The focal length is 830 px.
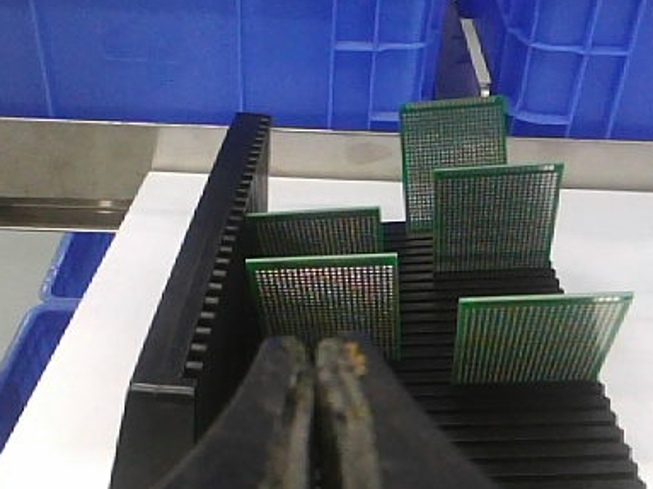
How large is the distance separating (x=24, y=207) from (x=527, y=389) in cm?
44.7

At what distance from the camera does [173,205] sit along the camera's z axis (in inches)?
22.05

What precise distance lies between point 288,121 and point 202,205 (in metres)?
0.259

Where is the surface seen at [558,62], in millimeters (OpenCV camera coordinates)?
(160, -126, 576)

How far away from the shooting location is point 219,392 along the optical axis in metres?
0.290

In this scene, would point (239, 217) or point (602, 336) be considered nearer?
point (602, 336)

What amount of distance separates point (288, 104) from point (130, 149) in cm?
12.0

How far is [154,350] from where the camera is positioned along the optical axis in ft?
0.874

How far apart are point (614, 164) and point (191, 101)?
0.309 metres

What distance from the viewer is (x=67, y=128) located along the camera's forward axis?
1.946 ft

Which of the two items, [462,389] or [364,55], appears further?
[364,55]

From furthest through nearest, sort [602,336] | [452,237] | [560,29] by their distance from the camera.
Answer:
[560,29], [452,237], [602,336]

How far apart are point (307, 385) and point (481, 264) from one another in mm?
338

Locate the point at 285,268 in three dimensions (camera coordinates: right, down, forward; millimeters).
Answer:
(-16, 9, 327)

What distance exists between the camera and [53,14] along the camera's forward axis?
554 mm

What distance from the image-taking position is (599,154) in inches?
23.82

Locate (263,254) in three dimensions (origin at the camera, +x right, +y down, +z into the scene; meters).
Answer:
(-0.029, 0.005, 0.389)

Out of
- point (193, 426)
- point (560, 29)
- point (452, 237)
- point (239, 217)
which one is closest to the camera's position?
point (193, 426)

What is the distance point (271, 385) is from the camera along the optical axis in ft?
0.349

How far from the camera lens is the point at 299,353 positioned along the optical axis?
0.118 metres

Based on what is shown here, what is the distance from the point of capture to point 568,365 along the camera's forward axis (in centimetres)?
34.7

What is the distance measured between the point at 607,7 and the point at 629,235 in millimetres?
151
